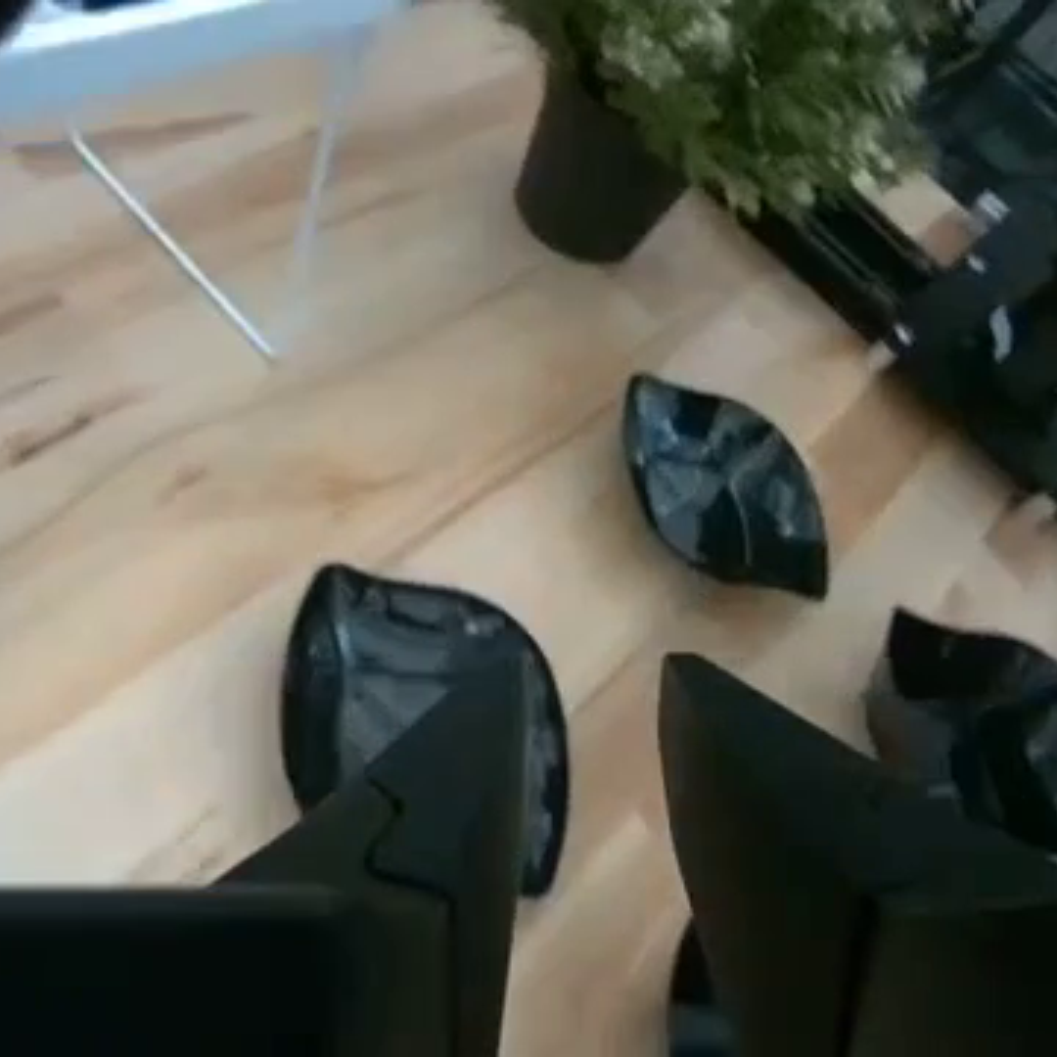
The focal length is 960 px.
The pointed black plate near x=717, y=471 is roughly 80mm across.
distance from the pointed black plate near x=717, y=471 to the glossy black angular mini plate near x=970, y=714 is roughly 128mm
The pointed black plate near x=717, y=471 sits 366mm from the camera.
